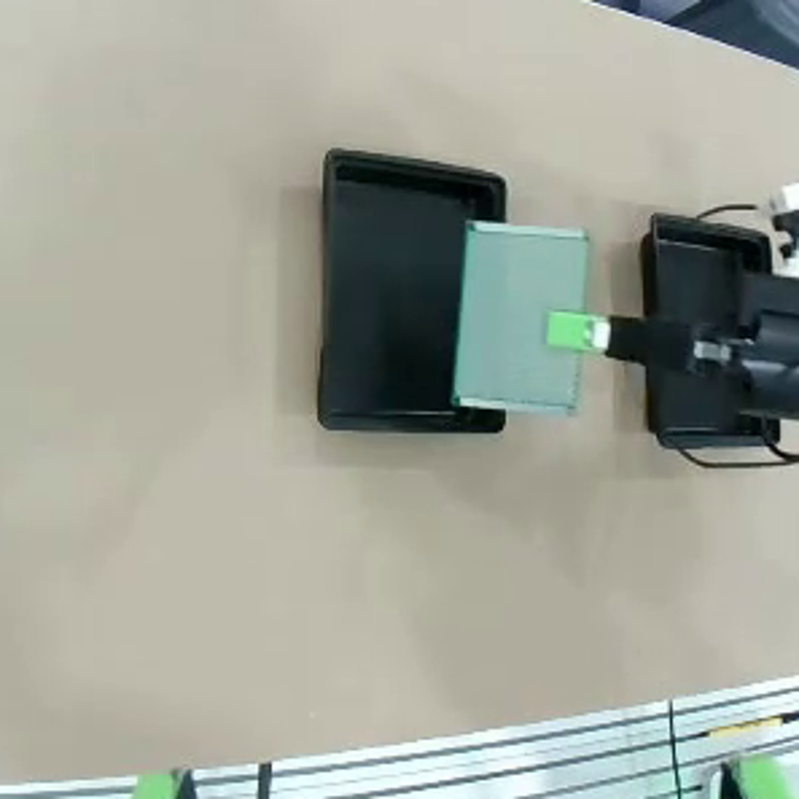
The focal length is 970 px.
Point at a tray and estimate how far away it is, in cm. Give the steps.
Position in the image: (396, 216)
Edge pixels: (411, 160), (411, 431)
Size in pixels = 431 - 160 = 271 px
True size ≈ 19.1 cm
Distance = focal length * true size / size in pixels = 970 * 19.1 / 271 = 68.4 cm
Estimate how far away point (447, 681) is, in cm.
70.0
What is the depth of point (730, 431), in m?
0.81
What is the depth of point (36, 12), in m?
0.55
